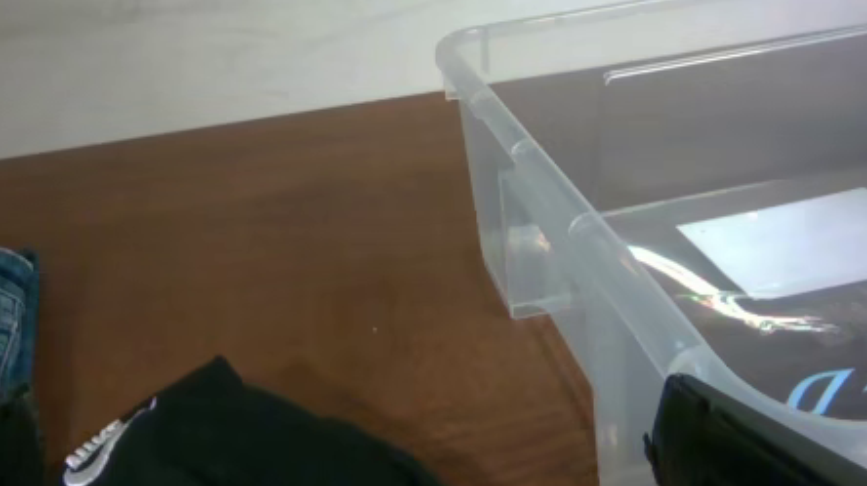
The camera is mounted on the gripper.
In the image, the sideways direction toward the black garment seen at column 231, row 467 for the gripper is left.
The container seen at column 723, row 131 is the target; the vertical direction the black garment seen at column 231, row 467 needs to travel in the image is up.
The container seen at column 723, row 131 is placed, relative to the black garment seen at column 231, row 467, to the right in this shot.
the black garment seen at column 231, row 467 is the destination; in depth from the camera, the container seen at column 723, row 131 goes closer
